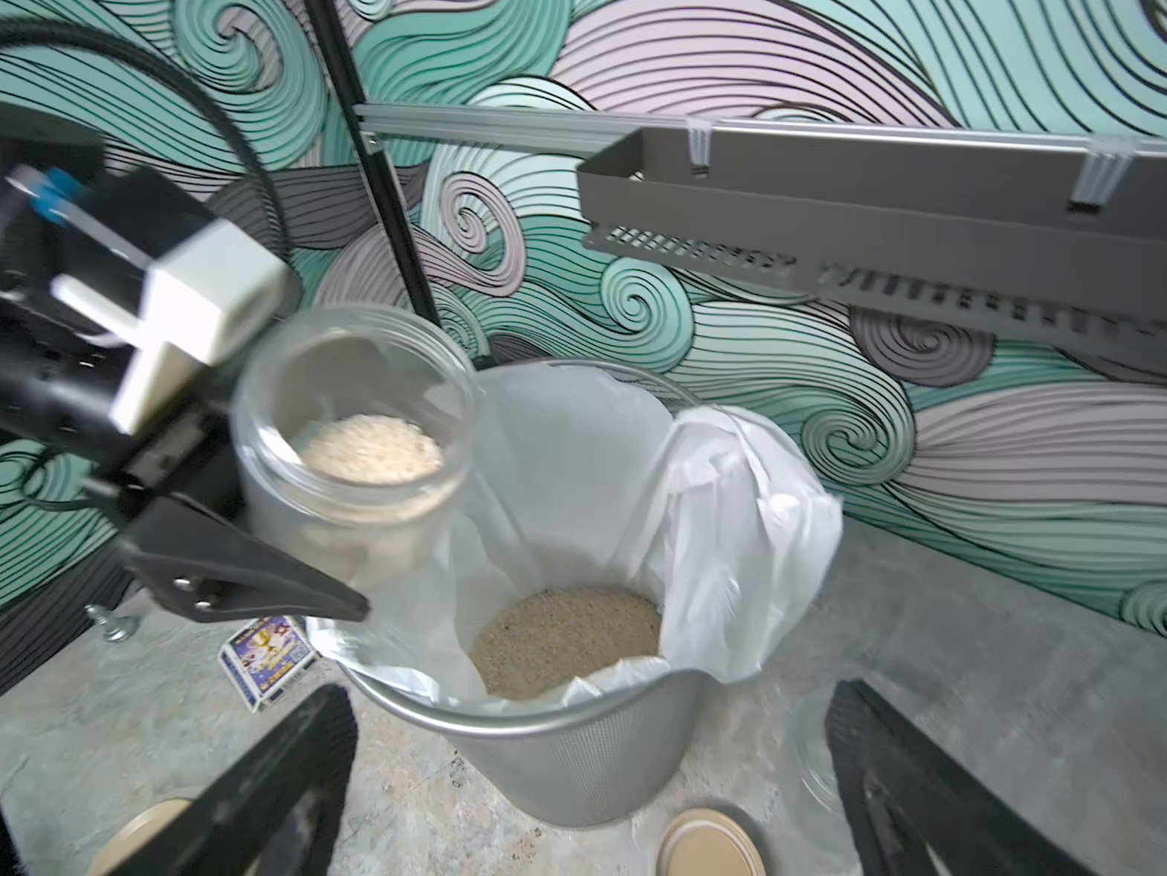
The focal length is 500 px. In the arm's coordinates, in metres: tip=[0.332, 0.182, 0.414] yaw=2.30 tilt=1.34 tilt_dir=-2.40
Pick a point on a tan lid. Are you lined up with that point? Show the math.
Tan lid: at (707, 846)
Where the gripper would land if it went straight down: below the picture
Gap right in the picture ≈ 0.068 m
Gap up in the picture ≈ 0.068 m
Picture right, in the arm's axes = (cos(yaw), sin(yaw)) = (cos(2.30), sin(2.30)) = (-0.666, 0.746)
Picture up, in the arm's axes = (-sin(yaw), cos(yaw)) = (-0.746, -0.666)
Move = gap right × picture right + gap up × picture up = 0.068 × (-0.666, 0.746) + 0.068 × (-0.746, -0.666) = (-0.096, 0.005) m
Goal = tip + move = (0.332, 0.182) + (-0.096, 0.005) = (0.236, 0.187) m
Length of the move = √((-0.096)² + 0.005²) = 0.096 m
Lined up (within 0.02 m)? 0.096 ≥ 0.02, so no
